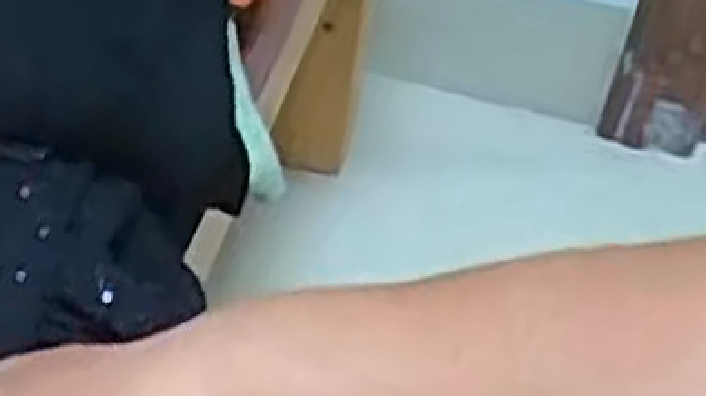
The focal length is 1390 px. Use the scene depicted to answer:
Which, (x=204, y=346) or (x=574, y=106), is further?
(x=574, y=106)

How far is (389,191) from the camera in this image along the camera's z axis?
1.349m

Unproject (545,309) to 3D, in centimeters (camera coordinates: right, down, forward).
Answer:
(5.5, 3.2, 41.7)

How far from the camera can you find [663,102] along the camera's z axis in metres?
1.261

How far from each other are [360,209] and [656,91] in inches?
11.55

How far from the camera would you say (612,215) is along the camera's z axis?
4.412ft

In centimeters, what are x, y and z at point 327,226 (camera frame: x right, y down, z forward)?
(-2.5, 2.7, 135.6)

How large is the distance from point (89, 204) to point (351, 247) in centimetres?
87.6

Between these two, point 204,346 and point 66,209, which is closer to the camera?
point 204,346

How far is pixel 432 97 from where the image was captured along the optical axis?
4.222ft

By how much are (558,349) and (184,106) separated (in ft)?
0.672

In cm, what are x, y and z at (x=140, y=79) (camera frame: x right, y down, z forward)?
(-8.3, -4.7, 54.5)

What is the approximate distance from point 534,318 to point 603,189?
93.6 cm

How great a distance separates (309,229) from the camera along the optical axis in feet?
4.484

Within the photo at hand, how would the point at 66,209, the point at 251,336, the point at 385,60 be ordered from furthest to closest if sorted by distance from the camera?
the point at 385,60 > the point at 66,209 > the point at 251,336

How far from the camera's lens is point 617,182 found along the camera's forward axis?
4.346ft

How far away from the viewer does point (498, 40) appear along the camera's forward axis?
1.238 meters

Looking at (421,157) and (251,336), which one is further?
(421,157)

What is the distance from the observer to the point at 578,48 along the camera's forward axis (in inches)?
49.56

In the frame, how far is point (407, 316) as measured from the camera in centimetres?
41.7

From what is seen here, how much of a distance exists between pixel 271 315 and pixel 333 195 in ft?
3.030

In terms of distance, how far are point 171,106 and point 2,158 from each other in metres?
0.078

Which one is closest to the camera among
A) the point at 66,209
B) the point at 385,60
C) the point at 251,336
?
the point at 251,336
